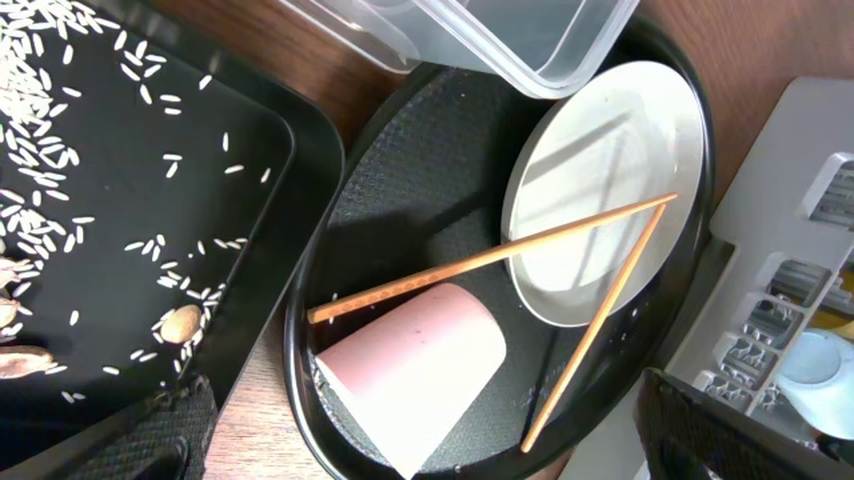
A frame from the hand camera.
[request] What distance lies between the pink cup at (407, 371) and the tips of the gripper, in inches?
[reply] 4.4 inches
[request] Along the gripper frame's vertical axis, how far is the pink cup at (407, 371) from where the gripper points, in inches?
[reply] 2.8 inches down
